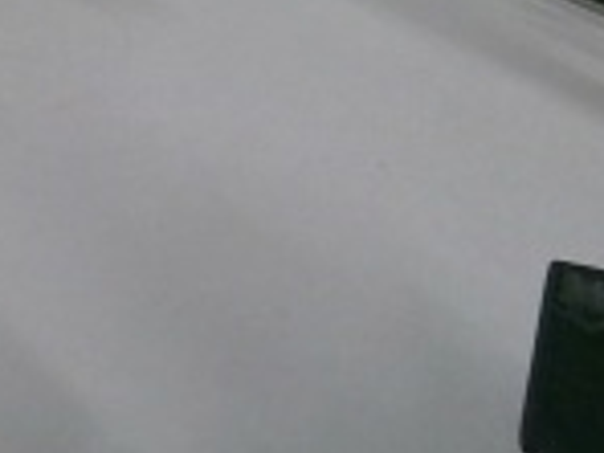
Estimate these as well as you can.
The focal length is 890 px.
[request] What depth does the camera see the spot at pixel (63, 128) at? Reply in plain English.
[reply] The spot at pixel (63, 128) lies at roughly 173 mm from the camera.
[request] What depth does the camera see the spot at pixel (140, 410) at? Reply in plain English.
[reply] The spot at pixel (140, 410) lies at roughly 136 mm from the camera.
[request] What depth does the camera see the spot at pixel (99, 124) at? Reply in plain English.
[reply] The spot at pixel (99, 124) lies at roughly 175 mm from the camera.
